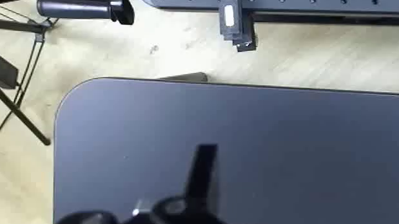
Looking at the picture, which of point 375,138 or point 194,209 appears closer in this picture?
point 194,209

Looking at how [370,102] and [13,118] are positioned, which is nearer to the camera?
[370,102]

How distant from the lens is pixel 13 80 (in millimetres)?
1464

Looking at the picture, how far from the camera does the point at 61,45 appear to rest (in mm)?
1449

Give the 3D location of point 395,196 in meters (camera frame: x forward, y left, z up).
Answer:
(0.470, -0.203, -0.088)

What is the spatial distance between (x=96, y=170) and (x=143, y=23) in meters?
0.943

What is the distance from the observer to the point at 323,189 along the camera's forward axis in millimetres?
480

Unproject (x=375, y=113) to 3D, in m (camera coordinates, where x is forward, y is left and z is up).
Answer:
(0.463, -0.178, -0.001)

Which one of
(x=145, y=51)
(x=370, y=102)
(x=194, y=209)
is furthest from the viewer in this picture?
(x=145, y=51)

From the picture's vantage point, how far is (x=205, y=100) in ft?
1.596

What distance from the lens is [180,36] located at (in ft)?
4.537

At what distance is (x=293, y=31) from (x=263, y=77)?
0.512 ft

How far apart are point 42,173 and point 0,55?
380mm

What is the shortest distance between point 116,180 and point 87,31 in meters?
0.999

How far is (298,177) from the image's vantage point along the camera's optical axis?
48.2 cm

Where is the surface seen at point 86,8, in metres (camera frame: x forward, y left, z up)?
(0.510, 0.116, 0.108)

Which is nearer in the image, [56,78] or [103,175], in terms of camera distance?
[103,175]

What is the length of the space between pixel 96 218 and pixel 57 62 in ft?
4.625

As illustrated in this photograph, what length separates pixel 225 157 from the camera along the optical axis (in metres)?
0.490

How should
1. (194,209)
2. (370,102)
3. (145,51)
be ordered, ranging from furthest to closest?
1. (145,51)
2. (370,102)
3. (194,209)

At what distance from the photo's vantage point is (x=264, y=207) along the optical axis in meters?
0.491

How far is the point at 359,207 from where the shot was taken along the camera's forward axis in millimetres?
477

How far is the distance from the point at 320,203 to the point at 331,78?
88.5cm
